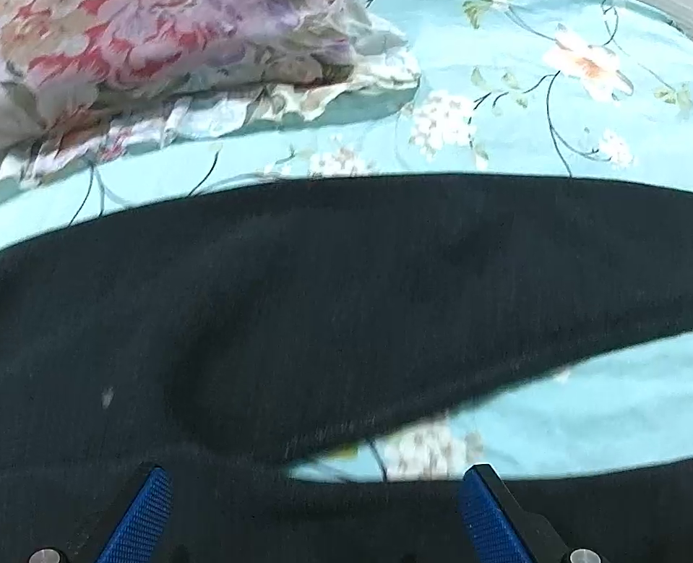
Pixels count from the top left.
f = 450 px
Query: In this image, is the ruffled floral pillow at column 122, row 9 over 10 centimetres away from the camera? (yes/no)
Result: Yes.
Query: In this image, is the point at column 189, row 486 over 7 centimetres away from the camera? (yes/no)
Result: Yes.
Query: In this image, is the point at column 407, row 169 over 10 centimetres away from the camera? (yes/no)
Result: Yes.
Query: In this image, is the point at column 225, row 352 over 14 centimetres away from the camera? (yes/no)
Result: Yes.
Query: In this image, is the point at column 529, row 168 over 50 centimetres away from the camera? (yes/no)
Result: No.
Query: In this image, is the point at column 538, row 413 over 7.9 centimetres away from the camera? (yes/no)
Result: Yes.
